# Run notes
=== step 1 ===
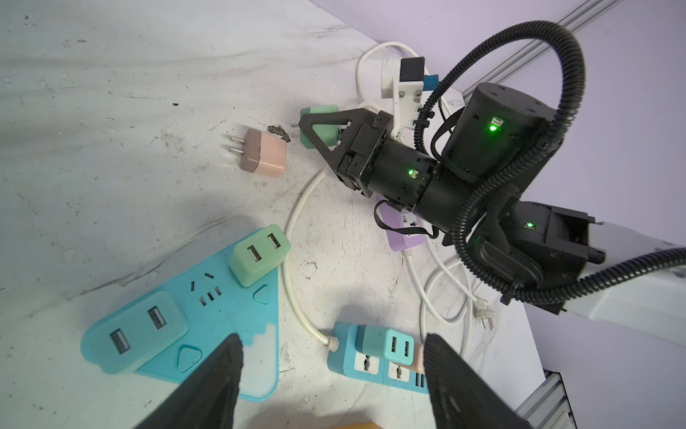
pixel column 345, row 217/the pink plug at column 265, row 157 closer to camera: The pink plug at column 265, row 157
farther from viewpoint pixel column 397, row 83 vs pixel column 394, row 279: Pixel column 394, row 279
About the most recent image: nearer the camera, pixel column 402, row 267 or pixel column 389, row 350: Pixel column 389, row 350
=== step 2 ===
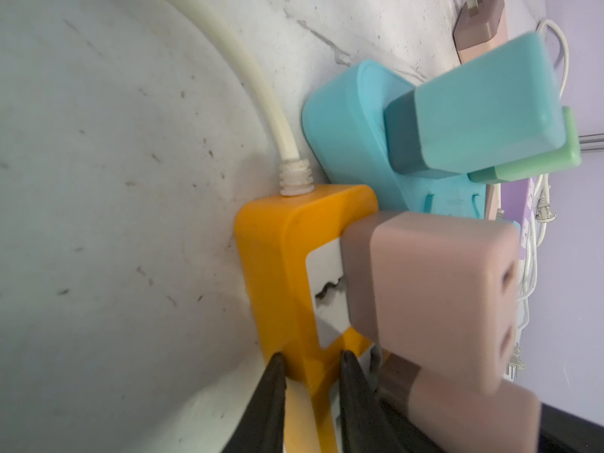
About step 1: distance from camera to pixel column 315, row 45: 0.412 m
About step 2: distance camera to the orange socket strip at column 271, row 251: 0.081 m
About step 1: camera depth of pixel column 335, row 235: 0.327 m
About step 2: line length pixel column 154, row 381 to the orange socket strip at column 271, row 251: 0.055 m
